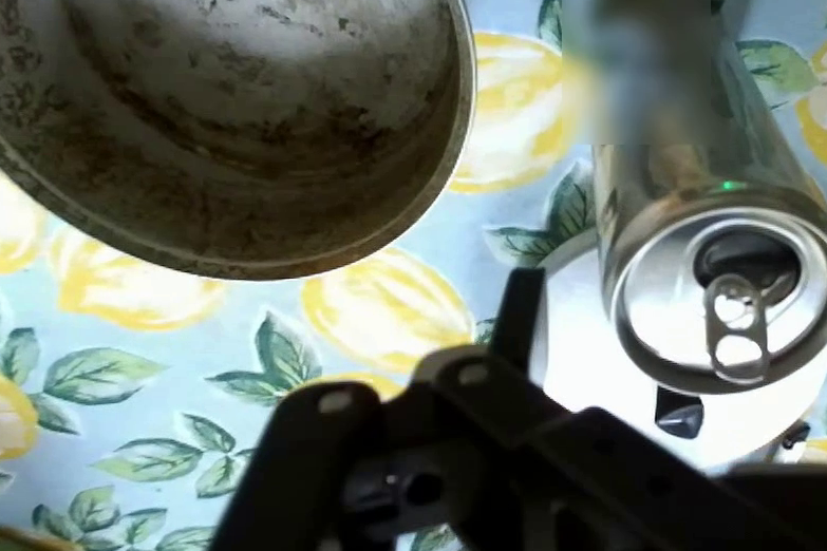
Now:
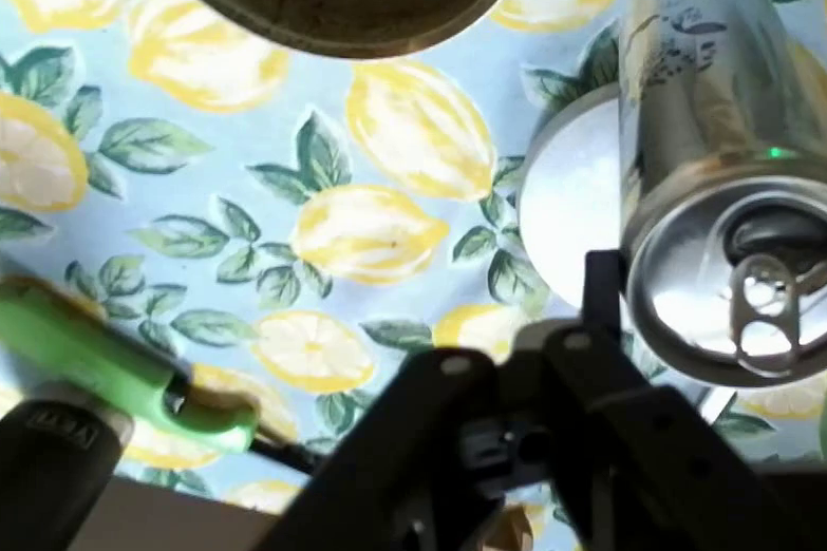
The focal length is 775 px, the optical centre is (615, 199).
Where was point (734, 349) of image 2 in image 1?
moved
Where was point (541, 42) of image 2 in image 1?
[500, 201]
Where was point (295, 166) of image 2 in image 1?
[259, 369]
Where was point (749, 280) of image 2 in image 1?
moved
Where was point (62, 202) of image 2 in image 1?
[15, 447]
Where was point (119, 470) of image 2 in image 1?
out of view
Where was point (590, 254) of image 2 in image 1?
moved
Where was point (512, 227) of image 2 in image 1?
hidden
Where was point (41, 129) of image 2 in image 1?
out of view
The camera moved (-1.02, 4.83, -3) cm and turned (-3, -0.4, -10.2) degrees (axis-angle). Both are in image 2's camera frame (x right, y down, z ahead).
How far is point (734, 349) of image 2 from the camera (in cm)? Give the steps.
In image 1: it moved, so can't triangulate
Depth by eye ≈ 15.7 cm
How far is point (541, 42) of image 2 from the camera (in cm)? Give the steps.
In image 1: (500, 201)
Lens distortion: small
Corrected for the turn = (500, 201) rotated by (3, 0.4, 10.2) degrees = (510, 141)
Parallax in y = 141 - 42 = 99 px
Pixels from centre = 141 - 199 = -58 px
Depth = (focal length × move down - pixels from centre × move ahead) / parallax = (775 × 4.83 - (-58) × (-3)) / 99 = (3743.25 - 174) / 99 = 3569.25 / 99 = 36.1 cm
